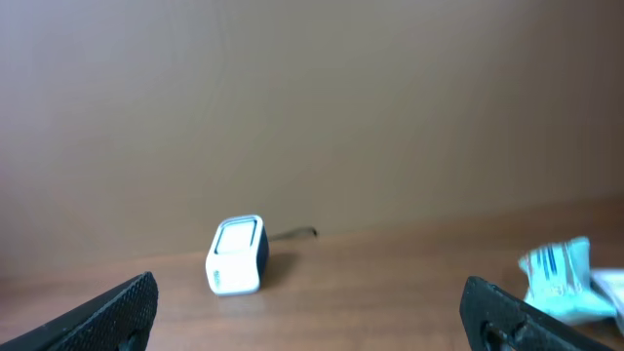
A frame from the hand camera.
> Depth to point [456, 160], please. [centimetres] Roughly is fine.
59 cm.
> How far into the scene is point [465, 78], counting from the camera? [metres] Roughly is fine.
0.54 m.
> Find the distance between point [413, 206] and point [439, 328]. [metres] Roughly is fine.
0.29 m.
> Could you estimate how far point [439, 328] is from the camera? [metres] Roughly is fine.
0.37 m.
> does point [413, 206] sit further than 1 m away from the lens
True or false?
False.
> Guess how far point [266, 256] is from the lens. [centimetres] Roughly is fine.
58 cm.
